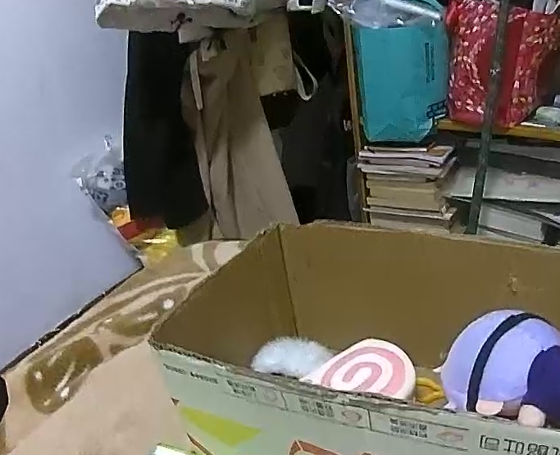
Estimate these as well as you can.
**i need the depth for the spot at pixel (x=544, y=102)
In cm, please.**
approximately 92.1 centimeters

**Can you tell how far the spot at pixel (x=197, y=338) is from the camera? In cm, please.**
approximately 29.1 centimeters

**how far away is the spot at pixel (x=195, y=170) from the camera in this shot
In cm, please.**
approximately 116.7 centimeters

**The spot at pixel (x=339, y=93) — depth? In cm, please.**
approximately 119.8 centimeters

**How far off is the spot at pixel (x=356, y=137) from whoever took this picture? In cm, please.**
approximately 111.5 centimeters

